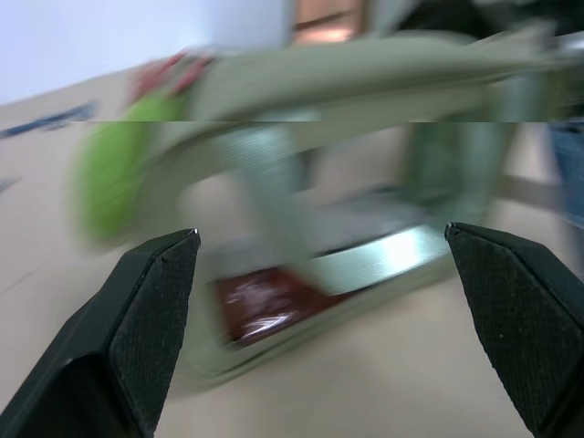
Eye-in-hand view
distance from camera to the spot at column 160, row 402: 7.1 cm
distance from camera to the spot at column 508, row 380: 7.4 cm
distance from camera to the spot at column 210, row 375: 20.5 cm
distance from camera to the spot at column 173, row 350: 8.0 cm
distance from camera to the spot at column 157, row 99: 14.6 cm
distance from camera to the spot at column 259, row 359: 21.1 cm
